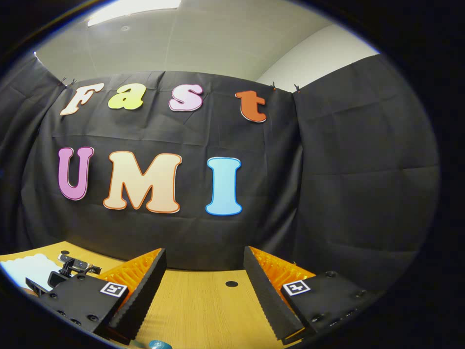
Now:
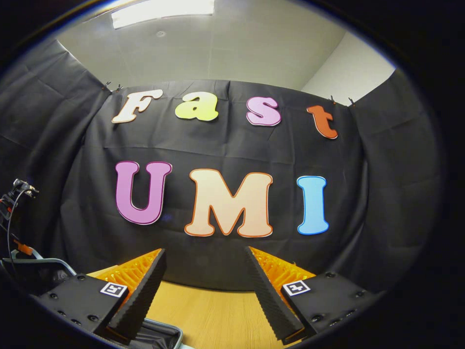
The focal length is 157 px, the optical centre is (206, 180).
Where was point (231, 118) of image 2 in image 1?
[154, 105]
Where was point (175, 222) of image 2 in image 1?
[97, 197]
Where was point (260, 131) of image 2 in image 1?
[178, 116]
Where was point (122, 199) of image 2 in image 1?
[62, 179]
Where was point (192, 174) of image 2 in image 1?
[110, 156]
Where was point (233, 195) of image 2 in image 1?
[143, 173]
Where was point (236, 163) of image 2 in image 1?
[150, 145]
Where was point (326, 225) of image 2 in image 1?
[239, 207]
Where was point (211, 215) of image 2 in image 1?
[124, 190]
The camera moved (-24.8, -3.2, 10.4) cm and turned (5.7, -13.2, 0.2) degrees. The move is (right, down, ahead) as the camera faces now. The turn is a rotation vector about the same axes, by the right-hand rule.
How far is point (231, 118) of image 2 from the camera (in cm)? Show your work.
Same point in image 1: (154, 105)
Lens distortion: too large to triangulate
Estimated depth ≈ 78.6 cm
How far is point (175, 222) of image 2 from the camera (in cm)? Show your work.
Same point in image 1: (97, 197)
Lens distortion: too large to triangulate
Estimated depth ≈ 62.0 cm
